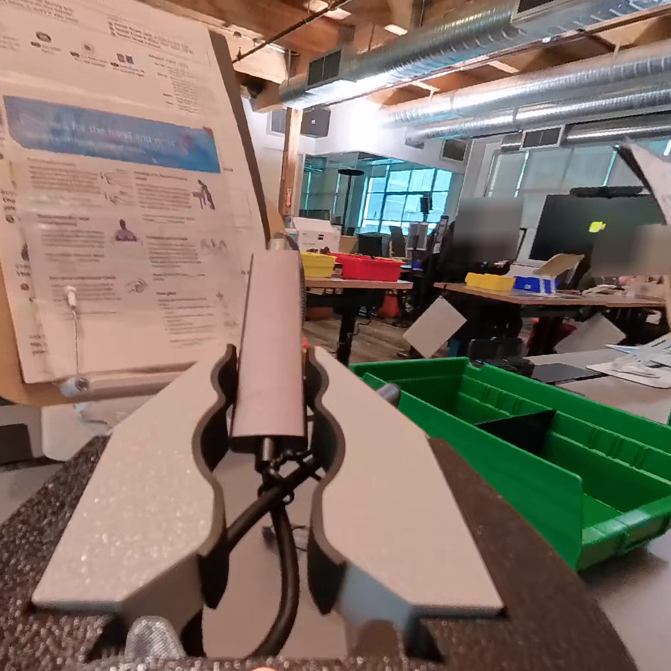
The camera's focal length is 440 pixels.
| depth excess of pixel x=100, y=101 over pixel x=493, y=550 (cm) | 38 |
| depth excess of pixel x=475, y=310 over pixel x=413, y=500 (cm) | 356 |
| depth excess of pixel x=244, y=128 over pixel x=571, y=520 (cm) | 23 |
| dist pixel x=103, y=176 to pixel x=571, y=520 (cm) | 51 |
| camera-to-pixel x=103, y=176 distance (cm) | 43 |
